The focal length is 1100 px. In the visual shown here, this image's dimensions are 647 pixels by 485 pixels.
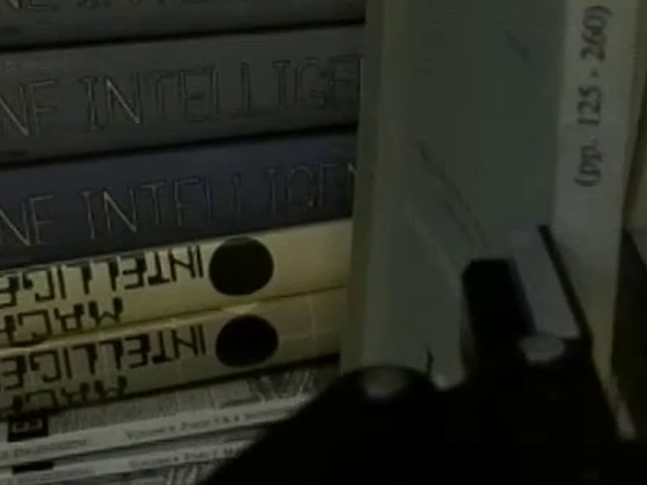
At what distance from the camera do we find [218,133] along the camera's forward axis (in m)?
0.376

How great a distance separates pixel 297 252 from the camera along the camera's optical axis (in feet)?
1.325

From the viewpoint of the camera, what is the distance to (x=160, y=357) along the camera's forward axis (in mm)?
407

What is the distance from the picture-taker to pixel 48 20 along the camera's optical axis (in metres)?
0.341

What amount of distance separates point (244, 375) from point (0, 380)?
0.292ft

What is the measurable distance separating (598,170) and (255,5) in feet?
0.720

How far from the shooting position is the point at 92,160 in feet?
1.218

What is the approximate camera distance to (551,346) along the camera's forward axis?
12.7 cm

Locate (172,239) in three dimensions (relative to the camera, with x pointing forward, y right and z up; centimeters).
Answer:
(39.0, -5.3, 0.2)

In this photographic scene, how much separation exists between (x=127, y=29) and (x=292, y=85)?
0.059 m

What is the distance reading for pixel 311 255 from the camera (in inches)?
15.97

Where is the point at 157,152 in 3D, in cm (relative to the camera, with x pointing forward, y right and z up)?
(37.5, -5.6, 3.1)

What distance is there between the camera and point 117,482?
41.1cm

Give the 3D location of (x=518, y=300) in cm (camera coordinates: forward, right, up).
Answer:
(14.3, 2.6, -0.7)

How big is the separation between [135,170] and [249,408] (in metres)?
0.106

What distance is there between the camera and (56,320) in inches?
15.41

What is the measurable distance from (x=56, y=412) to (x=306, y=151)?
0.134m
